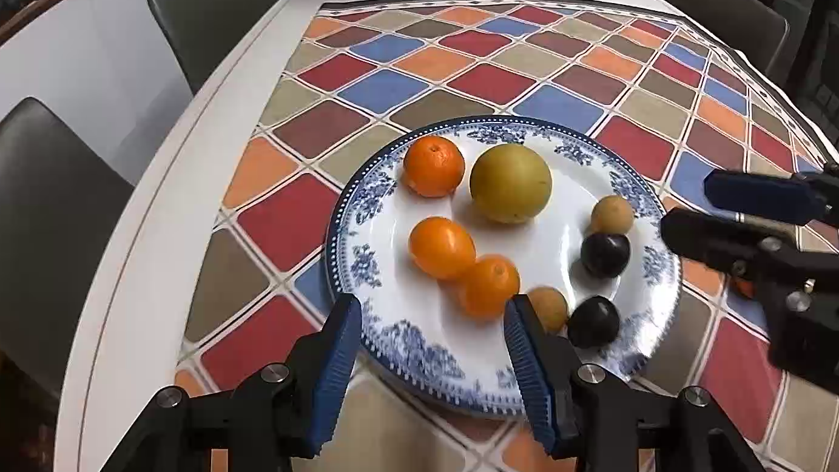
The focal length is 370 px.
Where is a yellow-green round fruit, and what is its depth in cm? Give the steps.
Location: (510, 182)
Edges: (469, 184), (552, 184)
Apparent span = 552 − 469 = 83 px
Physical span ≈ 4.9 cm
Depth = focal length × physical span / apparent span = 370 × 4.9 / 83 = 21.8 cm
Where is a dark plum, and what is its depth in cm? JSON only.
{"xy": [595, 322], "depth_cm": 16.3}
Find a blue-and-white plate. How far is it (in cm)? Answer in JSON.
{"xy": [377, 283], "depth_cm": 19.8}
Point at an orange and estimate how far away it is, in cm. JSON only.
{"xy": [489, 287], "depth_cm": 17.1}
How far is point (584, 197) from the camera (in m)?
0.24
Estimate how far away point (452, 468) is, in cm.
14.0
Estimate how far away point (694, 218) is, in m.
0.10
